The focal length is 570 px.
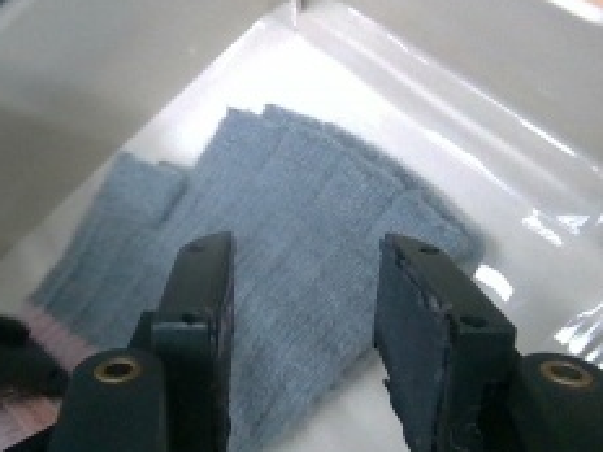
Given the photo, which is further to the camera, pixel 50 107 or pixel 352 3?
pixel 352 3

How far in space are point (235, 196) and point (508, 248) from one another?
0.089 metres

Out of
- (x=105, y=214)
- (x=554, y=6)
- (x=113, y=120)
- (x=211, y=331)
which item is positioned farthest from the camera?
(x=113, y=120)

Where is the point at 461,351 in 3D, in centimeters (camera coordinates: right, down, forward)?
(2.0, 1.6, 7.4)

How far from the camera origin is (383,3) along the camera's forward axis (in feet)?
0.698

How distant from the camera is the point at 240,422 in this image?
15.9 centimetres

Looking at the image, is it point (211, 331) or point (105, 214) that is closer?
point (211, 331)

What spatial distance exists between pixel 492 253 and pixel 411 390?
10.7cm

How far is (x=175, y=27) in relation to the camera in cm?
21.2

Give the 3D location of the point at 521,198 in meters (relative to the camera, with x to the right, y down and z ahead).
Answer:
(0.071, -0.009, 0.191)

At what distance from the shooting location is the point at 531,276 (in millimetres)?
181

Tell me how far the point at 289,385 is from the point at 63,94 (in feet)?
0.420

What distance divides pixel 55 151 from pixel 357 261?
12.1 cm

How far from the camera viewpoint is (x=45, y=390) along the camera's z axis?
14.2 cm

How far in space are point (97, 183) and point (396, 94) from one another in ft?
0.398

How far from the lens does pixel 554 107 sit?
18.6cm

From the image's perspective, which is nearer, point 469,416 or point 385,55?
point 469,416

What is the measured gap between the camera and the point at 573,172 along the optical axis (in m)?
0.190

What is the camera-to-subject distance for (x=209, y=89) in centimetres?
23.1

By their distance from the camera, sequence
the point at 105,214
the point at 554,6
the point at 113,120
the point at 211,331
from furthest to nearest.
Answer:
1. the point at 113,120
2. the point at 105,214
3. the point at 554,6
4. the point at 211,331

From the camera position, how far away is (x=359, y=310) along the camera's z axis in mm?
164

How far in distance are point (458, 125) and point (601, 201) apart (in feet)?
0.168

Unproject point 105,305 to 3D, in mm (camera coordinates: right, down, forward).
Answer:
(-62, 25, 171)
